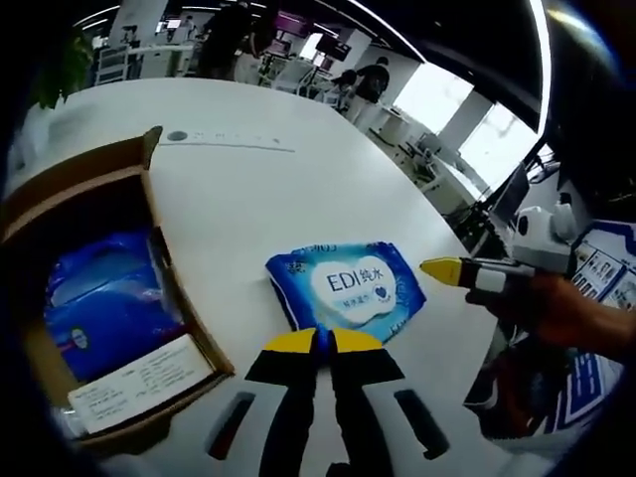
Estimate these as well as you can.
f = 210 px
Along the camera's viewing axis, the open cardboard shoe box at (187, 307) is 8.2cm out.
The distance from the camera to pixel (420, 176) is 349.0cm.
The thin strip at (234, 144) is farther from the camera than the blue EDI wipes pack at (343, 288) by 13.8cm.
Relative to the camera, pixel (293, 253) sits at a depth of 19.8cm.
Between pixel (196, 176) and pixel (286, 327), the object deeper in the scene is pixel (196, 176).
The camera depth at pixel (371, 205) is 41.4cm.
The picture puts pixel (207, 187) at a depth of 25.0cm.
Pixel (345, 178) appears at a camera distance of 44.0cm.
